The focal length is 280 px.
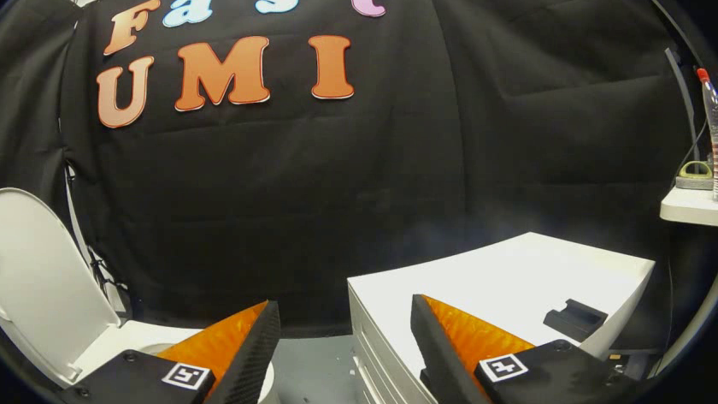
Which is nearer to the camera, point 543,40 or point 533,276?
point 533,276

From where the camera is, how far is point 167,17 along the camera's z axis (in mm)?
766

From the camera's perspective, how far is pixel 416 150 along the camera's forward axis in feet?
4.112

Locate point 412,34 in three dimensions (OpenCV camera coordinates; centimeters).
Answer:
(28.6, -95.2, 112.0)

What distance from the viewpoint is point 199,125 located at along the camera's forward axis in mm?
997

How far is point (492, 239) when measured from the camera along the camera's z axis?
1295 mm

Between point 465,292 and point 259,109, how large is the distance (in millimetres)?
1062

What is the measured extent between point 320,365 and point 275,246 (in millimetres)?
861

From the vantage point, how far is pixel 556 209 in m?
0.964

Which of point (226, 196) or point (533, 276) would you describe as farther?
point (226, 196)

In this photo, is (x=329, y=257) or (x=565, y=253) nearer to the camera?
(x=565, y=253)

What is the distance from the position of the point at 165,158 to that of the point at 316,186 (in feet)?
2.367

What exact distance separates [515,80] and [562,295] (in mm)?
1043

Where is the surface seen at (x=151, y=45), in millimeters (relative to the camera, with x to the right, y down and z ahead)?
(-970, -828, 795)

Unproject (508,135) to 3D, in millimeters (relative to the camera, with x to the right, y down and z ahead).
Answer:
(689, -333, 1094)

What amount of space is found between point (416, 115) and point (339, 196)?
56.0 cm

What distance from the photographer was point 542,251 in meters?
0.665

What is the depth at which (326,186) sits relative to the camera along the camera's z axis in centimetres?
120.2

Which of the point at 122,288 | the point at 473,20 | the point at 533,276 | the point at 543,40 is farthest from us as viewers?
the point at 122,288

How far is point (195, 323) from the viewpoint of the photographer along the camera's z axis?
4.217 ft

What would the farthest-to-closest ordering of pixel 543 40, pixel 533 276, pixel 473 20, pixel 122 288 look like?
pixel 122 288 → pixel 473 20 → pixel 543 40 → pixel 533 276

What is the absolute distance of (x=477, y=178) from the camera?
4.254ft

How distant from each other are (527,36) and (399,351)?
137.1cm
